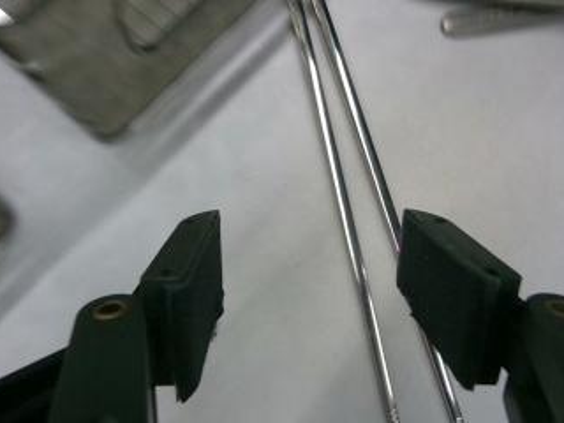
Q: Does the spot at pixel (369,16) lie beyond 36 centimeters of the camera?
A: no
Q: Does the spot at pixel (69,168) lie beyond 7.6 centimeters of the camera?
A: yes
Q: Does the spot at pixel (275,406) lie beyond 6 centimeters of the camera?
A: yes
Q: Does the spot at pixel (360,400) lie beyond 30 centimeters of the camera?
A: no
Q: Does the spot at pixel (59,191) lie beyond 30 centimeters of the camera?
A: no
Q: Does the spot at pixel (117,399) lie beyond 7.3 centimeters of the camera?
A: no
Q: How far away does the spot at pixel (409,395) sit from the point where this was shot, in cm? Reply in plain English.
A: The spot at pixel (409,395) sits about 15.3 centimeters away.
